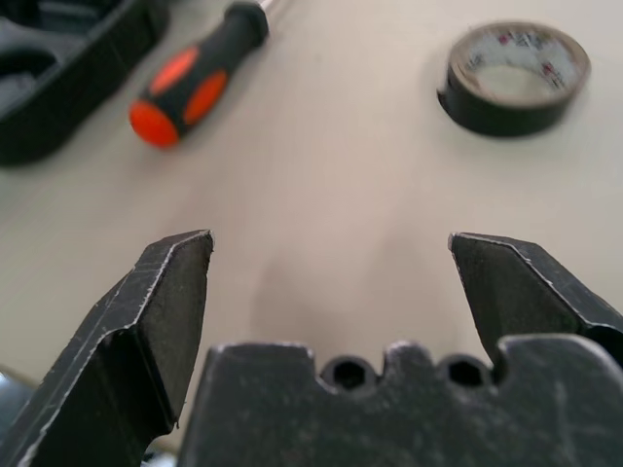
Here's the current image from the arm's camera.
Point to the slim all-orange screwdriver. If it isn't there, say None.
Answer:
None
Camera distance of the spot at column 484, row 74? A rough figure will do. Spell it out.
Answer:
seventeen centimetres
